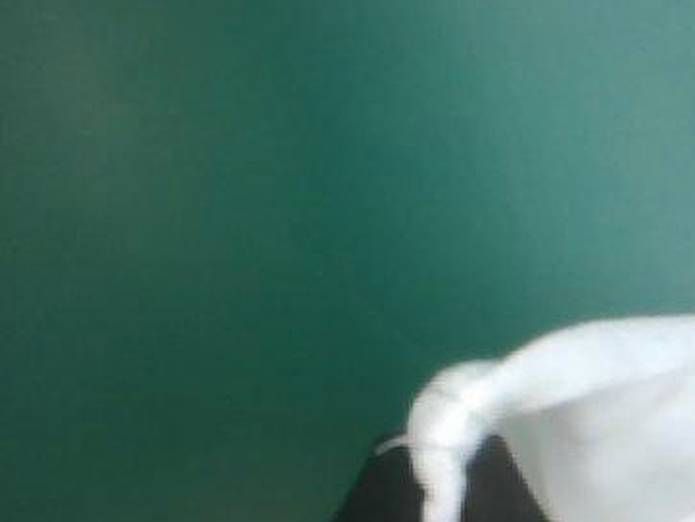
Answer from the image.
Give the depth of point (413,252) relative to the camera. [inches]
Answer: around 10 inches
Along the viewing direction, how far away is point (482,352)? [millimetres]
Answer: around 239 millimetres
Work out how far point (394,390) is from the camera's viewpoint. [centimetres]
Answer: around 24 centimetres
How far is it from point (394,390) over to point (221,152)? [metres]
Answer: around 0.08 metres
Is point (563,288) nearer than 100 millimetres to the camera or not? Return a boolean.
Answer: false
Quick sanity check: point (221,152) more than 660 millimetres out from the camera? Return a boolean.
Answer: false
